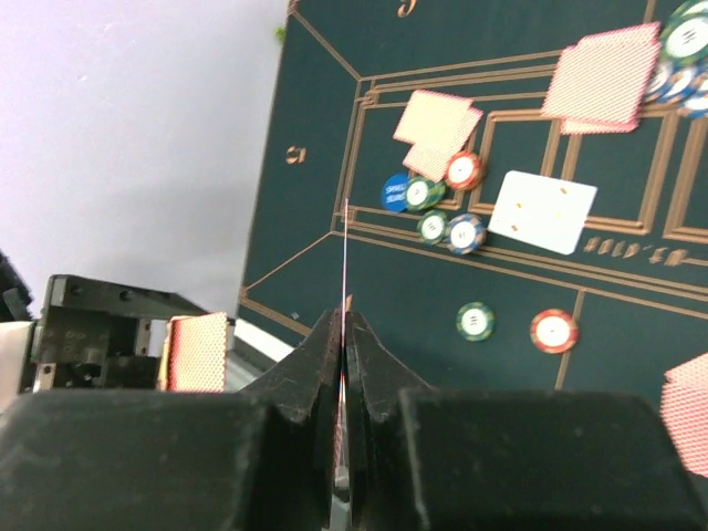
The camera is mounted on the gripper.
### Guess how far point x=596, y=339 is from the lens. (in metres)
0.379 metres

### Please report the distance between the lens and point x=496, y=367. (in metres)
0.443 metres

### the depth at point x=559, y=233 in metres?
0.408 metres

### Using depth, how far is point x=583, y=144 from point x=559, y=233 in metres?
0.085 metres

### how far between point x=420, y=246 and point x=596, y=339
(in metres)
0.212 metres

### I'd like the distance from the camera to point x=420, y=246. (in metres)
0.519 metres

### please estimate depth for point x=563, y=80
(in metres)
0.411 metres

